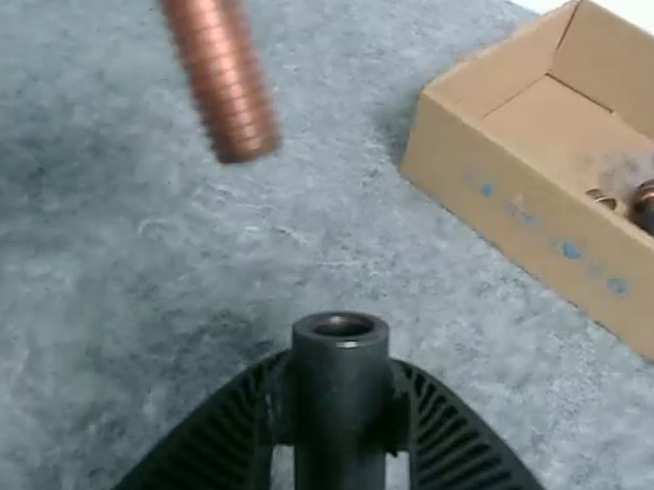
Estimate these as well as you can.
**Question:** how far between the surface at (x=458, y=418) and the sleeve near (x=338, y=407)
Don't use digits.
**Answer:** One inch.

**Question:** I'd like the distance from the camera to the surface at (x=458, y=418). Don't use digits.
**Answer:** Four inches.

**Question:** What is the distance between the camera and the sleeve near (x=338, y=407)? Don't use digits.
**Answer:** Four inches.

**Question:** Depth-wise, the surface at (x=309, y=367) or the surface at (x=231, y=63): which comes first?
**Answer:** The surface at (x=231, y=63).

